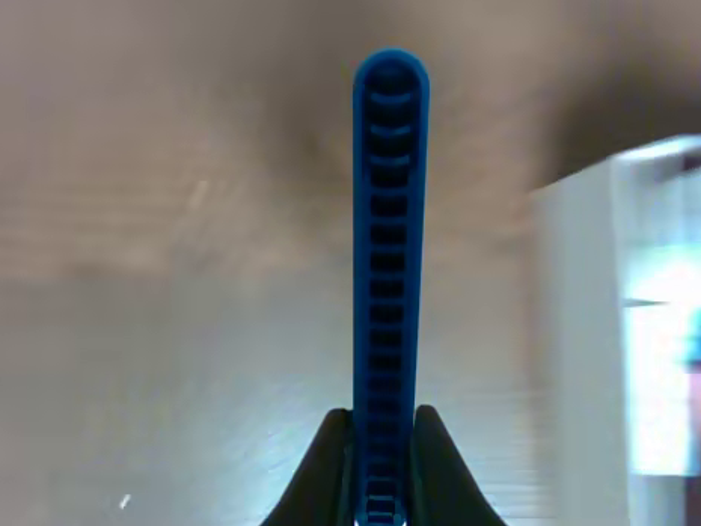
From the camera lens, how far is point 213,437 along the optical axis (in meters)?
0.253

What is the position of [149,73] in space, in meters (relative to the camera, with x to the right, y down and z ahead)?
(-0.104, -0.099, 0.257)

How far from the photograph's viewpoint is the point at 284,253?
25.6 cm

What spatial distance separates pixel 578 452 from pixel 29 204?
0.995 feet

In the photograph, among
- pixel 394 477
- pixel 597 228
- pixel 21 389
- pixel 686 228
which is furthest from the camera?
pixel 21 389

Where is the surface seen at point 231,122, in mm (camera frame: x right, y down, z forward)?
(-62, -73, 257)

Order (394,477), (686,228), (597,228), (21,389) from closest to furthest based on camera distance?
1. (394,477)
2. (686,228)
3. (597,228)
4. (21,389)

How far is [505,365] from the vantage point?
25.7 cm

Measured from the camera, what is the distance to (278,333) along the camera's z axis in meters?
0.255

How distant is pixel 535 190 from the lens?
0.851 feet

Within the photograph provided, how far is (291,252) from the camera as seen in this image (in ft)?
0.841

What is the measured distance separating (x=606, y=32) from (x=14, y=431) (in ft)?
1.237

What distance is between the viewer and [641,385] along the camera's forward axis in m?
0.224

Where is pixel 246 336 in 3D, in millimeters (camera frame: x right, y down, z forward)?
(-53, 38, 255)

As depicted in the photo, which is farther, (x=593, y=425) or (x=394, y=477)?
(x=593, y=425)

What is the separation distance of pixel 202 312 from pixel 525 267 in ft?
0.561

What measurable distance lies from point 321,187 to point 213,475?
158mm

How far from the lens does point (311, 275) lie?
10.09 inches

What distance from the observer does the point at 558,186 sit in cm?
25.5

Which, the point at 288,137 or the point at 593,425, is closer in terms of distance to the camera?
the point at 593,425

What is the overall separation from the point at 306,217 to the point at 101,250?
0.348 feet

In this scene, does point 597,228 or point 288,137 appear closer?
point 597,228

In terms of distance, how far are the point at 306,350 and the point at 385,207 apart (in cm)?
20.1
